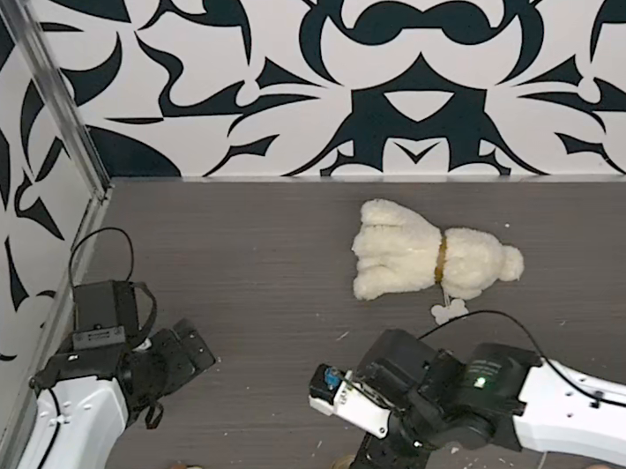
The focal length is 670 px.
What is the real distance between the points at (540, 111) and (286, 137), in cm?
45.1
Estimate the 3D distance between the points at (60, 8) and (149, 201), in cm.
35.4
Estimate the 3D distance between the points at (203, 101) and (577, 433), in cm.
87.1
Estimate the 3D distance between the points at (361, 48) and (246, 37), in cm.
18.2
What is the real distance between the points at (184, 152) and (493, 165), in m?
0.571
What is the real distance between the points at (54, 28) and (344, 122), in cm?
47.8
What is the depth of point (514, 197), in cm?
125.4
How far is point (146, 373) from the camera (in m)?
0.715
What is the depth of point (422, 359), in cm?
60.5
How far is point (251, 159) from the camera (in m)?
1.237
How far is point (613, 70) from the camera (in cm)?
110.4
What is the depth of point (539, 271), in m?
1.086
